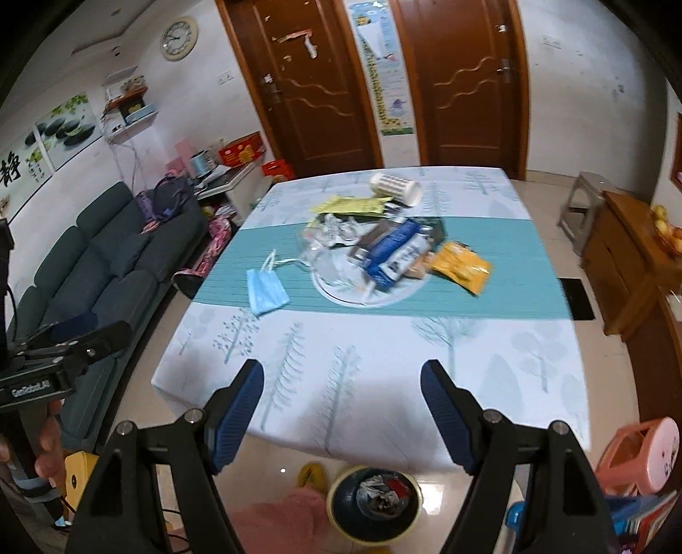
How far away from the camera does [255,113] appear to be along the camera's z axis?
1672mm

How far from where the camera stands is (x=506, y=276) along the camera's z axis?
326 millimetres

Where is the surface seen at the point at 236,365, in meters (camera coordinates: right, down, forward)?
(-0.151, 0.103, 0.345)

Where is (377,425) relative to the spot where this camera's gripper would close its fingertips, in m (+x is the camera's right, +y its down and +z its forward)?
(0.036, 0.103, 0.120)

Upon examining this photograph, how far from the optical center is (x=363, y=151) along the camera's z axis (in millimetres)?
1967

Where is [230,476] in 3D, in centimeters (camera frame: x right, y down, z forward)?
(-43.9, 72.0, 77.5)

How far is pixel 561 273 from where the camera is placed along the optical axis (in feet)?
3.31

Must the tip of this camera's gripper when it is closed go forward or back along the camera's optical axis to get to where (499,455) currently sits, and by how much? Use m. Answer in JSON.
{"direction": "back", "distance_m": 0.076}

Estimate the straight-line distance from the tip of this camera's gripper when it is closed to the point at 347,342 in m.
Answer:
0.20

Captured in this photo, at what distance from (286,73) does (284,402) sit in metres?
2.27

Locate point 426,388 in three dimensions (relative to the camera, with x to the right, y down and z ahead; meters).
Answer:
(0.036, 0.041, 0.103)

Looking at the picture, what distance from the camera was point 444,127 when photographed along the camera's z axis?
1629 mm

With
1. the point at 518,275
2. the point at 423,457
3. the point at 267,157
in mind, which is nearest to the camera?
the point at 423,457

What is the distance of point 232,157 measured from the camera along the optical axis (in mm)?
1781

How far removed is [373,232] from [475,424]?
15.19 inches

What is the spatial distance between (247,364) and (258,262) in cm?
41.3

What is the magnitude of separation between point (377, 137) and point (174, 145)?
1996 millimetres

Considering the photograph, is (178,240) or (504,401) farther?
(178,240)

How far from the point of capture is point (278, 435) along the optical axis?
26.6 cm

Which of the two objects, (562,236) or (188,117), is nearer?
(562,236)

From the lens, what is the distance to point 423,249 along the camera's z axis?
0.33 metres

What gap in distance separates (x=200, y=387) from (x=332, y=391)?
207 millimetres

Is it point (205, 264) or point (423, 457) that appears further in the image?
point (205, 264)

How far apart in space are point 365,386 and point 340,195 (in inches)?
17.69

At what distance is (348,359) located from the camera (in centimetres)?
31.1

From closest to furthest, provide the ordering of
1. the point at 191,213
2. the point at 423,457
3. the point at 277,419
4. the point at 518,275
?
1. the point at 423,457
2. the point at 277,419
3. the point at 518,275
4. the point at 191,213

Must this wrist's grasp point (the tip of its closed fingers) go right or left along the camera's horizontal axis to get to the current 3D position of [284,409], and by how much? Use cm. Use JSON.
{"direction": "left", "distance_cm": 7.0}
